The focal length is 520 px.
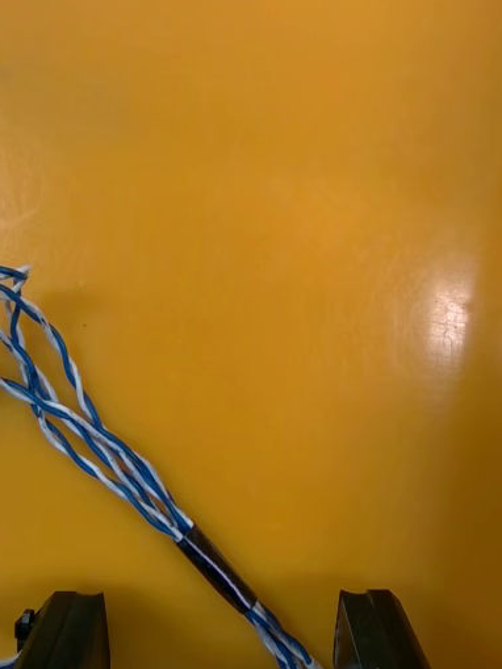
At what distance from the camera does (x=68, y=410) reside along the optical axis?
0.099m

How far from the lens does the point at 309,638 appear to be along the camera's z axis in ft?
0.345

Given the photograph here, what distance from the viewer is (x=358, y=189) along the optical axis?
0.364 ft

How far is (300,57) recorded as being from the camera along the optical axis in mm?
111

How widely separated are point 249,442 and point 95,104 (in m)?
0.076

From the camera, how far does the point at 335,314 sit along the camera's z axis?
0.109 meters

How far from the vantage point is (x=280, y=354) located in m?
0.107

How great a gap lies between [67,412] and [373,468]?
0.207 ft

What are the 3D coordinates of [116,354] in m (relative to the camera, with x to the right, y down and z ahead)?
(-0.027, 0.004, 0.103)

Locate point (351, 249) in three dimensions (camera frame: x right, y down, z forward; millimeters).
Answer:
(21, -18, 110)

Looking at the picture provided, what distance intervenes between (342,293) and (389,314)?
0.011 meters

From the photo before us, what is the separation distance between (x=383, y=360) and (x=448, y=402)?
17 mm

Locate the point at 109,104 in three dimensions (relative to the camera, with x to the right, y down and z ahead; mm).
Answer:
(-29, -47, 106)

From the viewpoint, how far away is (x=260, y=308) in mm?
107

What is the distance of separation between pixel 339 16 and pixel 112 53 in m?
0.048

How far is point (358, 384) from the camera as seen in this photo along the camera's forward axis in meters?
0.109

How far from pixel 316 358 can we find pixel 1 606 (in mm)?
81

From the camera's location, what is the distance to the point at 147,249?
4.15 inches
